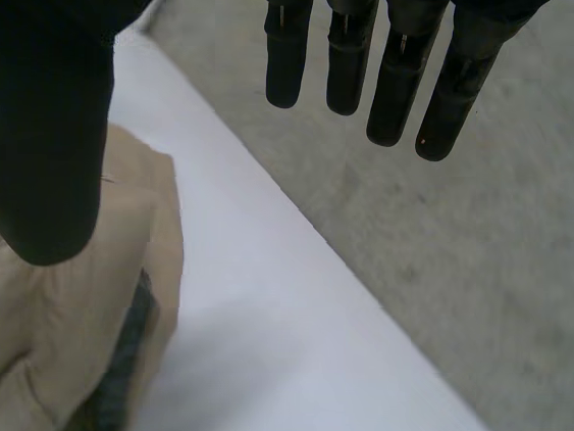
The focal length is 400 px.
viewer distance to pixel [511, 47]	56.1 centimeters.
depth to pixel [529, 275]	56.2 centimeters.
how much farther pixel [165, 114] is than pixel [238, 375]	27.9 centimeters.
far object pixel [344, 321] vs pixel [316, 84]	Pixel [316, 84].
est. distance pixel [239, 36] to pixel [511, 47]	47.9 centimeters.
distance camera to pixel [239, 36]	79.0 centimeters.
